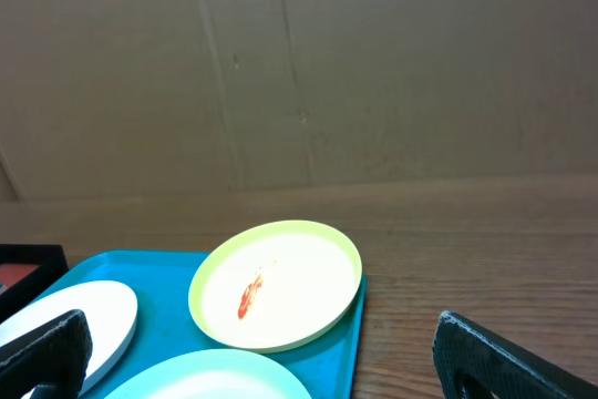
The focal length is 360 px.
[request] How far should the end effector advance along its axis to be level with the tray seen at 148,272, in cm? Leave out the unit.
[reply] 33.6
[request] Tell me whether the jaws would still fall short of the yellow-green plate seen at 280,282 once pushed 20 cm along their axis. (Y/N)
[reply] Y
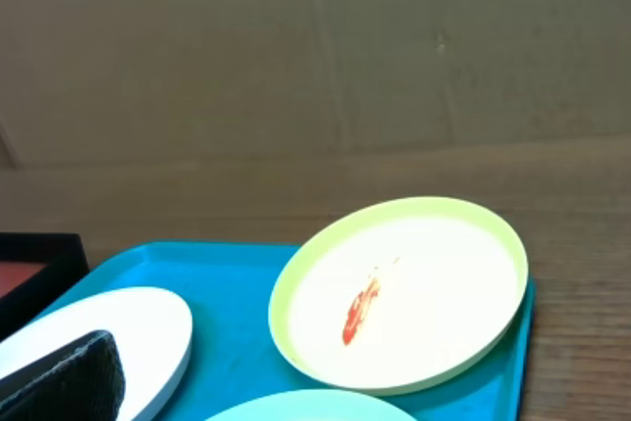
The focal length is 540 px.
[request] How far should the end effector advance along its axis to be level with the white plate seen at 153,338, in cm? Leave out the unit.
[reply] 24.6
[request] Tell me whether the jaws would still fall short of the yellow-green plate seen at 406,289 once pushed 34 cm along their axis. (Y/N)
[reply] N
